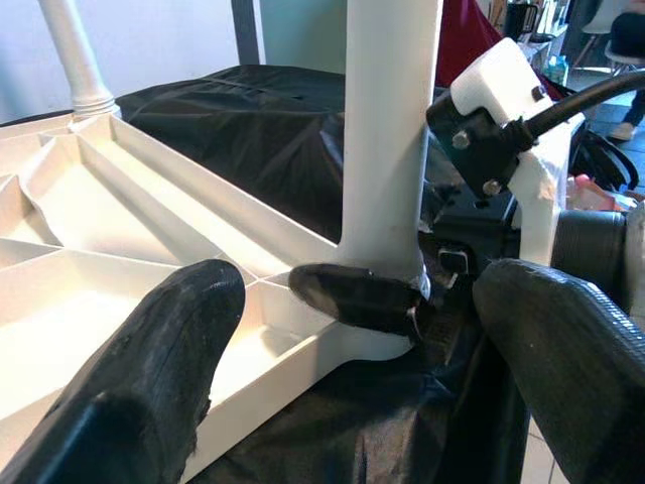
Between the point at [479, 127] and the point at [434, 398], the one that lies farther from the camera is the point at [434, 398].
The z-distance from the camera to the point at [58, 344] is 0.205 meters.
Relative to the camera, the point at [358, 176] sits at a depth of 0.180 meters.
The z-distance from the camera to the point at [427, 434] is 0.184 meters.
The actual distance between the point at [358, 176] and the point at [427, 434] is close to 0.120 meters.
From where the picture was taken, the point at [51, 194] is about 0.329 meters away.
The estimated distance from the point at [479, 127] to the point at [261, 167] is 0.249 meters.
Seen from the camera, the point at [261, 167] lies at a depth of 0.368 meters.
